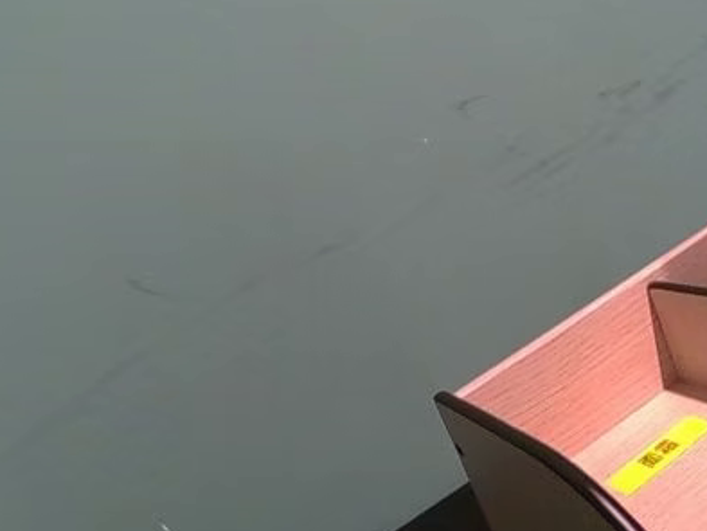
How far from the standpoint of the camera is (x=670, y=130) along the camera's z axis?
452 millimetres

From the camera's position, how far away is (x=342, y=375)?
0.430 m

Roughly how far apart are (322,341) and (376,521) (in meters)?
0.126

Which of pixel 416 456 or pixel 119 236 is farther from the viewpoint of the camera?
pixel 416 456

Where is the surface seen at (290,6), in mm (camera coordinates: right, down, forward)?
(-33, -138, 374)

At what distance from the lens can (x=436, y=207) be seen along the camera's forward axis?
422 mm

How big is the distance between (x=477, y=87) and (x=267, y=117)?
0.125 m

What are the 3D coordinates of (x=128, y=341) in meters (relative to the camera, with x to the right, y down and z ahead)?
(-0.120, 0.040, 0.393)

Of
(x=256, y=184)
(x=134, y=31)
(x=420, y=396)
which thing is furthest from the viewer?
(x=420, y=396)

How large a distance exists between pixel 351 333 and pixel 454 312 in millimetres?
66

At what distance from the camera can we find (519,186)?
0.432 metres

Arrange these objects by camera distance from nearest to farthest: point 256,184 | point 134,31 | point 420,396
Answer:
1. point 134,31
2. point 256,184
3. point 420,396

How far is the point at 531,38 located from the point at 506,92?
0.036m

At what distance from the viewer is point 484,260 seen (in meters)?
0.438

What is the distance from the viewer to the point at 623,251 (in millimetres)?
463

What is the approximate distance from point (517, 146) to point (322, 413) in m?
0.199

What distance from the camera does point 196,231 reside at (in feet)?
1.275

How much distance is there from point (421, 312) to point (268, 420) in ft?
0.361

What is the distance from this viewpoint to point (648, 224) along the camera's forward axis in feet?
1.520

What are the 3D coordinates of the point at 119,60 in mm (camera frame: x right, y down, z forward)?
(-116, -103, 359)

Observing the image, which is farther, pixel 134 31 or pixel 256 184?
pixel 256 184

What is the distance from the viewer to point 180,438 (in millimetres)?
413

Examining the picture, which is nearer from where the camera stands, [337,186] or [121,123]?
[121,123]
